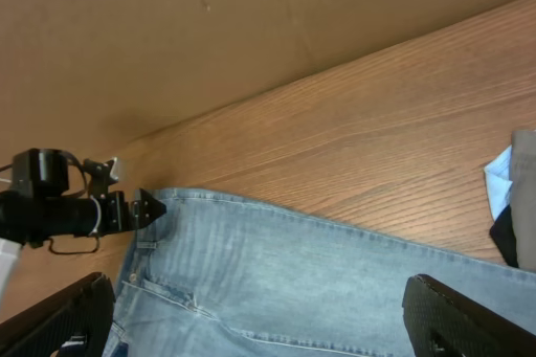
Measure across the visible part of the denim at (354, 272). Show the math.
Actual size ≈ 69.6 cm
Edges: (120, 272), (530, 272)
Apparent size = 530 - 120 = 410 px
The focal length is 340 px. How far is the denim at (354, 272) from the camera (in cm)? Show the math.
Distance = focal length · actual size / apparent size = 340 · 69.6 / 410 = 57.7 cm
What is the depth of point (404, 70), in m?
0.596
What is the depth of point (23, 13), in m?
0.471
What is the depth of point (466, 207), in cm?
48.4
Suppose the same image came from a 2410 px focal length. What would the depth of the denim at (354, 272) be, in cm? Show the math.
Distance = focal length · actual size / apparent size = 2410 · 69.6 / 410 = 409.1 cm
